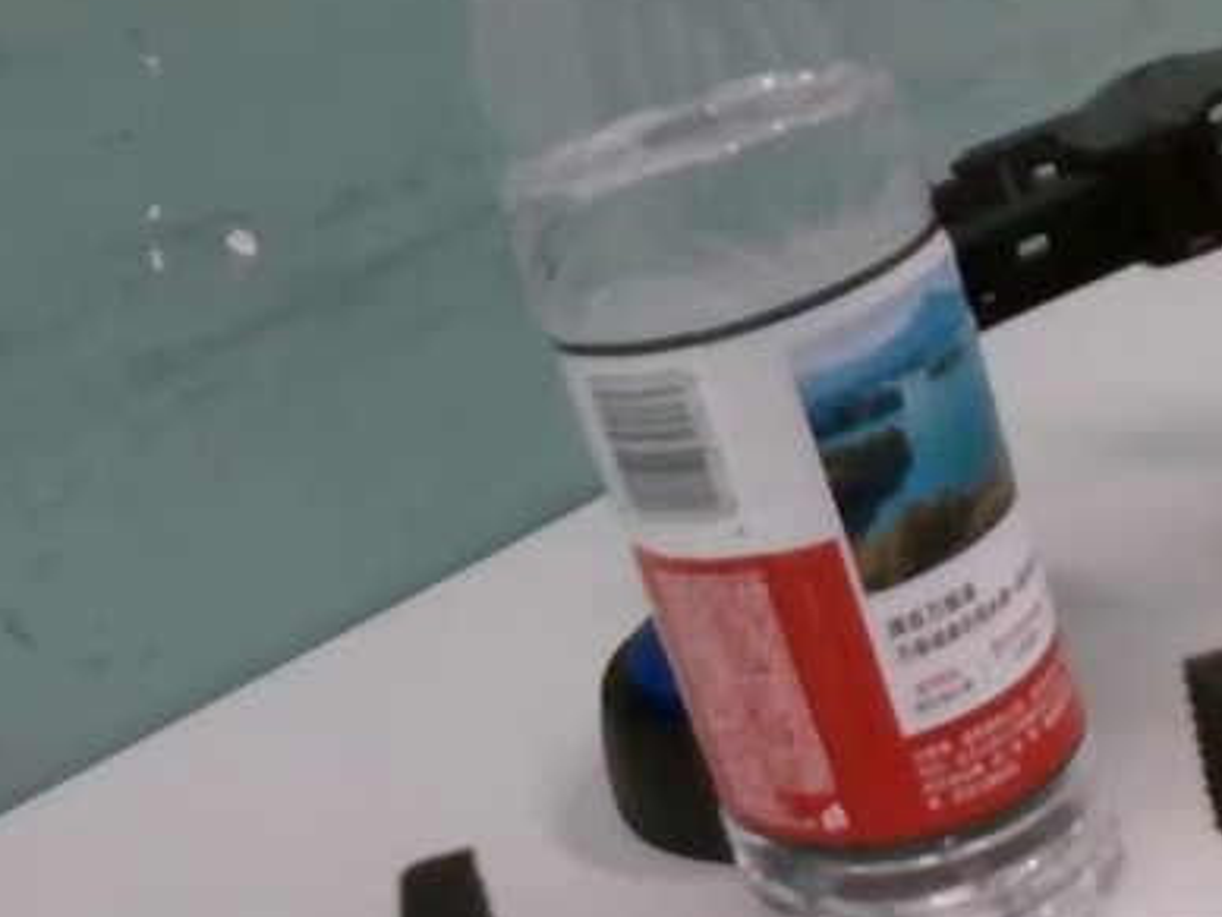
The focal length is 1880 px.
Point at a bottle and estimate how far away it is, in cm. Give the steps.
Location: (738, 266)
Edge pixels: (564, 372), (948, 248)
Apparent span = √((948 − 564)² + (372 − 248)²) = 404 px
Real span ≈ 6.1 cm
Distance from the camera = focal length × real span ÷ apparent span = 1880 × 6.1 ÷ 404 = 28.4 cm
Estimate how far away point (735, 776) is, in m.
0.318
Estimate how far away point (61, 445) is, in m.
0.546
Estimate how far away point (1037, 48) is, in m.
0.683
